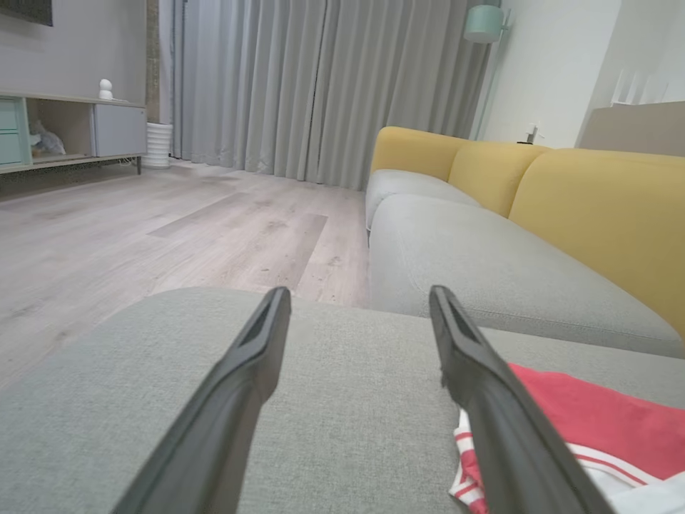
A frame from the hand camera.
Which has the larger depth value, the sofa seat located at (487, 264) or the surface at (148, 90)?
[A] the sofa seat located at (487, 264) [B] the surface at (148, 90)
B
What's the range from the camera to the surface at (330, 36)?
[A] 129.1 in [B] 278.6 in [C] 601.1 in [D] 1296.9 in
A
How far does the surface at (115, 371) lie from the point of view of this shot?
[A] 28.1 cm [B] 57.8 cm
A
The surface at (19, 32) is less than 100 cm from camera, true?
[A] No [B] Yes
A
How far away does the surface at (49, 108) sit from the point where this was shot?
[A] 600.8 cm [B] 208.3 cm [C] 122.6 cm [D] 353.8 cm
B
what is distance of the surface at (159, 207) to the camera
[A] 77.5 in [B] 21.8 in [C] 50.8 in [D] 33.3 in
A
